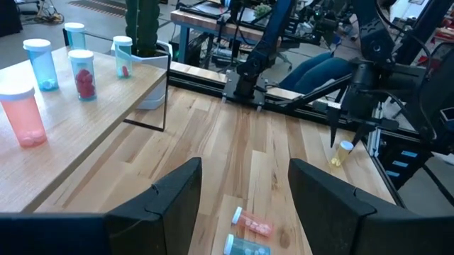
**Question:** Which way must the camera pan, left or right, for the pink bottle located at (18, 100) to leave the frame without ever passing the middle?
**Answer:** right

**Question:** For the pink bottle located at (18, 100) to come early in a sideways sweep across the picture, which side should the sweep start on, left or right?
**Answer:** left

